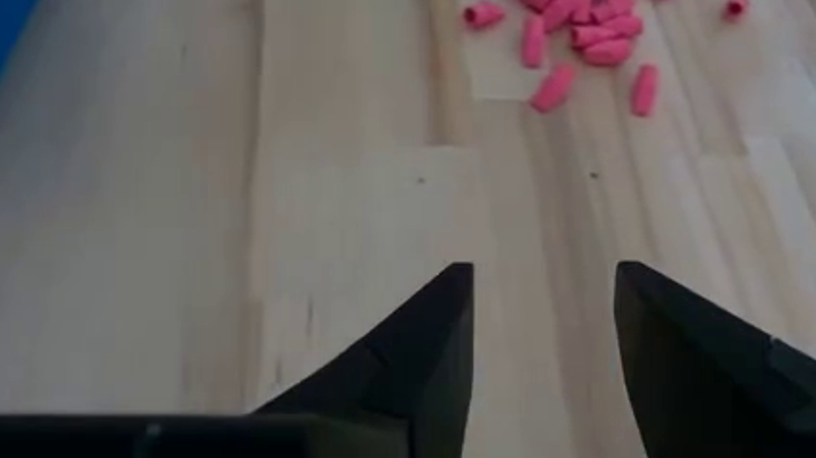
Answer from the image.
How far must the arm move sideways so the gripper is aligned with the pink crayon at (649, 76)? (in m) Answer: Right by 0.067m
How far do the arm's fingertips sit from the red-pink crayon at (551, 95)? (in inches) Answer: 7.7in
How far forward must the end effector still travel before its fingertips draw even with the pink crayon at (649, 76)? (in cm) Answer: 21.4cm
